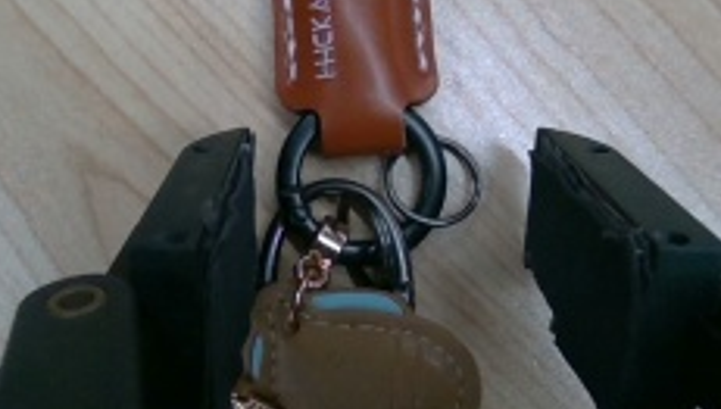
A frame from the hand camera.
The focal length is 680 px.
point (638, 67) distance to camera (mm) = 117
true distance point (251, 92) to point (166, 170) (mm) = 19
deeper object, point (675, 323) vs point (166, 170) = point (166, 170)
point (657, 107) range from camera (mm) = 117
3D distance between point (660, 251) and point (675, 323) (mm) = 9
